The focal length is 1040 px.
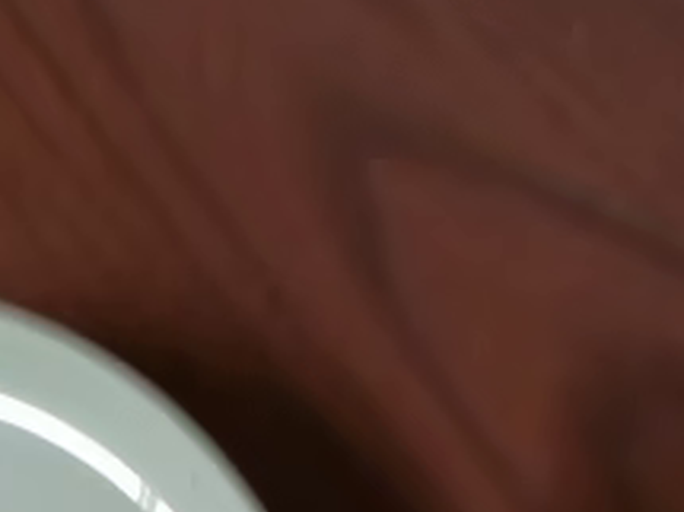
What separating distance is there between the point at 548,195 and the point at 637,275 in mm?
28

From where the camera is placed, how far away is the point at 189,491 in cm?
16.9

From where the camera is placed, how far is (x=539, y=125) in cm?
25.7

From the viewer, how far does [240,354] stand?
0.228 m

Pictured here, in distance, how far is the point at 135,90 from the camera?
26.1 centimetres

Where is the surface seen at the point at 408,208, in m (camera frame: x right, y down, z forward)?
(0.016, -0.011, 0.246)

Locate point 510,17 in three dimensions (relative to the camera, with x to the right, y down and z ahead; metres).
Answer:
(0.043, -0.061, 0.273)

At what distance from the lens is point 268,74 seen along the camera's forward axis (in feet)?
0.865

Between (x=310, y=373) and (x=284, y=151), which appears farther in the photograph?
(x=284, y=151)

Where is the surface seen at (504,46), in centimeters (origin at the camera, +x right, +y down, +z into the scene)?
(4.1, -5.3, 26.8)

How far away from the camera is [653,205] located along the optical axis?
9.73 inches

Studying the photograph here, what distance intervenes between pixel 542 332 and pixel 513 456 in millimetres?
30

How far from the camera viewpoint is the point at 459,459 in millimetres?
218

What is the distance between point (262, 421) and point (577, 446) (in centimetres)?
6.7

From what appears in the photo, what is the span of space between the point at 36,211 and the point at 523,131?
119 millimetres

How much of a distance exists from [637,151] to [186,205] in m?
0.110

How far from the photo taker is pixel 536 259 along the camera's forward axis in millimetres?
240

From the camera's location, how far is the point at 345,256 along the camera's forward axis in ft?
0.787
